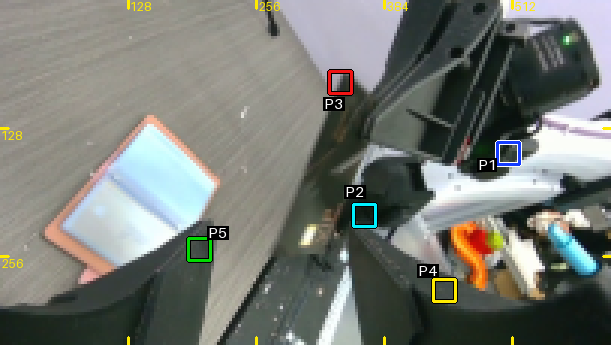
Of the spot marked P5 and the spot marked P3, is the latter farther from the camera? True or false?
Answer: true
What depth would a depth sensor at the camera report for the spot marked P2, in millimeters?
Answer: 519
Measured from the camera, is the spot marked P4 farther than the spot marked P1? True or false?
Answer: false
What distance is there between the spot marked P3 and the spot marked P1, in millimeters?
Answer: 261
